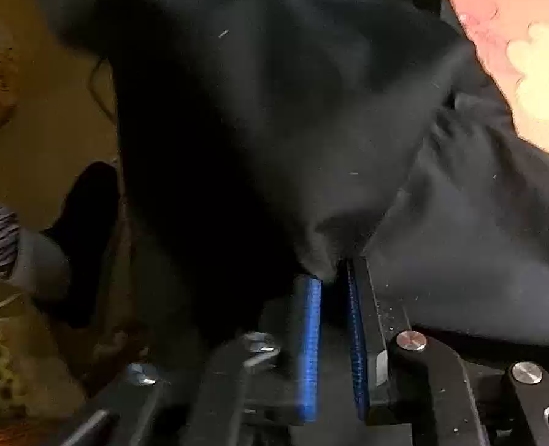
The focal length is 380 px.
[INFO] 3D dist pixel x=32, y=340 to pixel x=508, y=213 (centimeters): 58.4
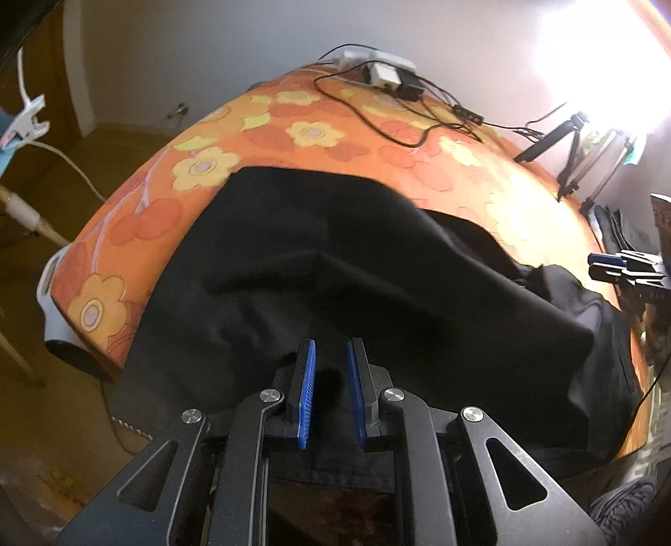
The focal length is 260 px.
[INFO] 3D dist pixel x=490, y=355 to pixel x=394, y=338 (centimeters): 6.7
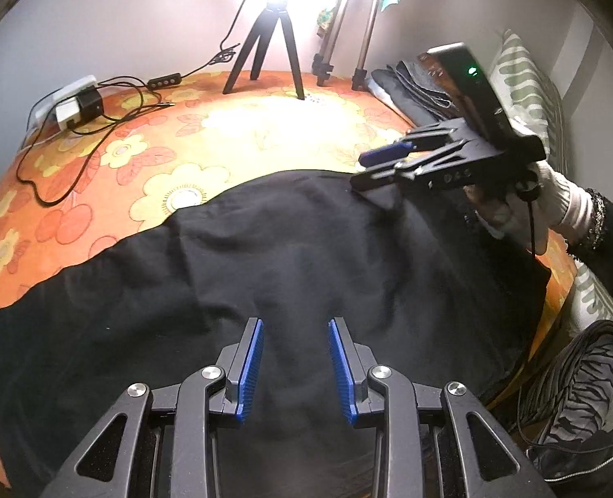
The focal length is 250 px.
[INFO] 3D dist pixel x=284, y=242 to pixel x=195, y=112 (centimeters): 26.2
